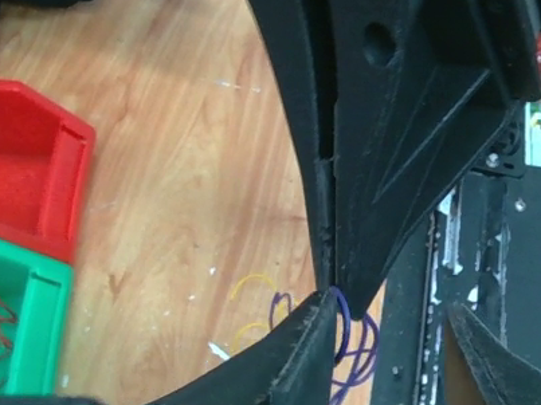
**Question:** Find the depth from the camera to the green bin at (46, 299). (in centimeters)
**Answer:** It's roughly 41.5 cm from the lens.

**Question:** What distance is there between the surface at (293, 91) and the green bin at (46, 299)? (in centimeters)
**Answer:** The distance is about 32.1 cm.

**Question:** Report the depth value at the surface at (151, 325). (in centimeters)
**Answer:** Estimated at 44.7 cm.

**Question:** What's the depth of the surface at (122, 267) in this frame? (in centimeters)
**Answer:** Roughly 47.0 cm from the viewpoint.

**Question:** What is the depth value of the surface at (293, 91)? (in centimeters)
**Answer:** Estimated at 14.7 cm.

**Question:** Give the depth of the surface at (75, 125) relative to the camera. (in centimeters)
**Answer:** Close to 48.2 cm.

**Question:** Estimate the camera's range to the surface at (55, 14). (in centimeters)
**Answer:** I'd say 60.0 cm.

